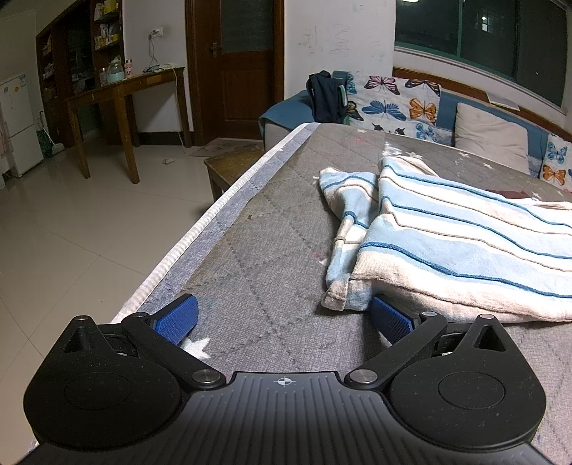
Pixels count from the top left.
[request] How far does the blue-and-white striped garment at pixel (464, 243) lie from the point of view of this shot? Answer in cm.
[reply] 16.5 cm
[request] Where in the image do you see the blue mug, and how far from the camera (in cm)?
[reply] I can't see the blue mug here.
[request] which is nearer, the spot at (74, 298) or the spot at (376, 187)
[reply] the spot at (376, 187)
